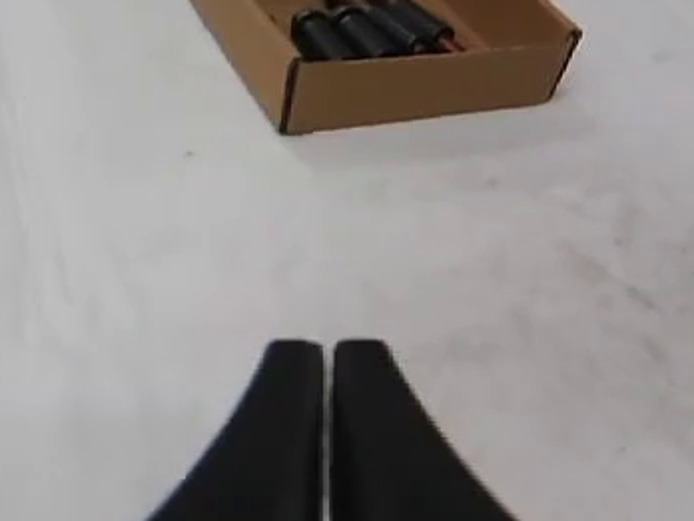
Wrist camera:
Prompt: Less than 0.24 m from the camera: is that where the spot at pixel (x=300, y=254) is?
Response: Nope.

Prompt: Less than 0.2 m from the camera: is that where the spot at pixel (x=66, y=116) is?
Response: Nope.

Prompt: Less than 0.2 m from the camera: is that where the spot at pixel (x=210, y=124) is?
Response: Nope.

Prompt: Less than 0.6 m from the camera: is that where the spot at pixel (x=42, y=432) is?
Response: Yep.

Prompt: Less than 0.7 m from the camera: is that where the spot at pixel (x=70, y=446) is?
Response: Yep.

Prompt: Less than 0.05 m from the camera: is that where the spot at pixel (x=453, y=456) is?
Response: Nope.

